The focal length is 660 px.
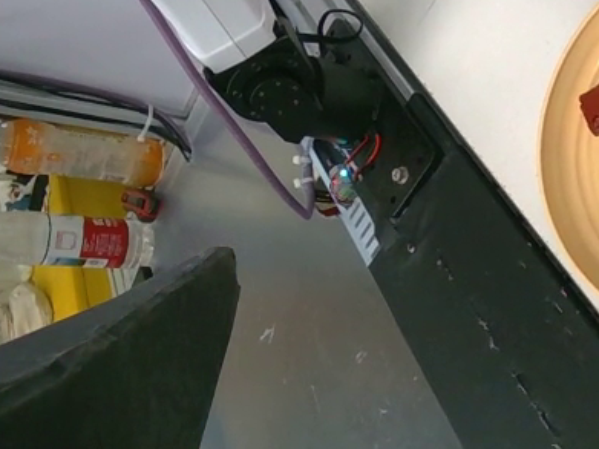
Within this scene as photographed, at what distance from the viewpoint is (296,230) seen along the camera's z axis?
2.082 feet

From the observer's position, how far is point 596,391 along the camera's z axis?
0.352 m

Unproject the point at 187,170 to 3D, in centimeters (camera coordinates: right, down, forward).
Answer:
(-13.4, -6.8, 86.4)

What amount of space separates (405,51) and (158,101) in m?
0.431

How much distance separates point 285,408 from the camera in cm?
62.4

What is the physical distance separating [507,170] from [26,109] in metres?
0.594

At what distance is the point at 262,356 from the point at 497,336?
0.299m

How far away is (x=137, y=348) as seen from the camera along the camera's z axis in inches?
4.20

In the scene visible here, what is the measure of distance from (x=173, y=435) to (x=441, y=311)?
1.186ft

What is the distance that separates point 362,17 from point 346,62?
42 mm

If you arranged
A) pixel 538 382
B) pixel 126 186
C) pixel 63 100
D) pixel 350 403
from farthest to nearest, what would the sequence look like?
pixel 126 186 > pixel 63 100 > pixel 350 403 > pixel 538 382

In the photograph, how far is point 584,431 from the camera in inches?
14.05

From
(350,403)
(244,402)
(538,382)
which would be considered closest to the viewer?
(538,382)

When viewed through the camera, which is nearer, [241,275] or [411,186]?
[411,186]

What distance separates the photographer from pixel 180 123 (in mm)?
884

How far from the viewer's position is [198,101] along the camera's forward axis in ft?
2.810

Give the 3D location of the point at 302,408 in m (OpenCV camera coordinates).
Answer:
(0.006, 0.160, 0.599)

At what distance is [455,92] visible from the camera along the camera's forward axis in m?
0.467

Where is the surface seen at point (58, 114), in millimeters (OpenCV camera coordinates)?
(-272, -130, 829)

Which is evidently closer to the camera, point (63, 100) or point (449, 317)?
point (449, 317)

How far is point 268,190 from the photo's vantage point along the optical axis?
2.254 ft

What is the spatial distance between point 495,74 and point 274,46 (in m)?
0.153

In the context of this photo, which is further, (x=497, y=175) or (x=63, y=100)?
(x=63, y=100)
